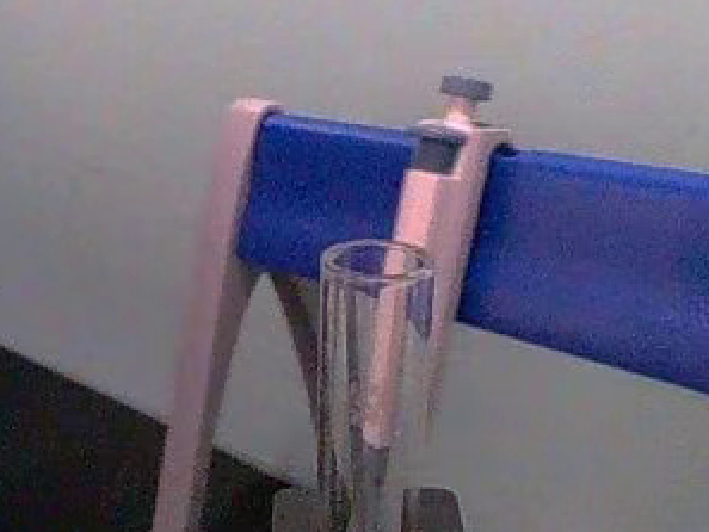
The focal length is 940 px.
<question>Judge whether the spot at pixel 361,504 lies more than 20 cm away from the camera.</question>
<answer>No</answer>
<question>Judge whether the spot at pixel 447,180 lies more than 15 cm away from the camera.</question>
<answer>Yes</answer>
<question>Judge whether the spot at pixel 34,99 lies more than 200 cm away from the camera.</question>
<answer>No</answer>
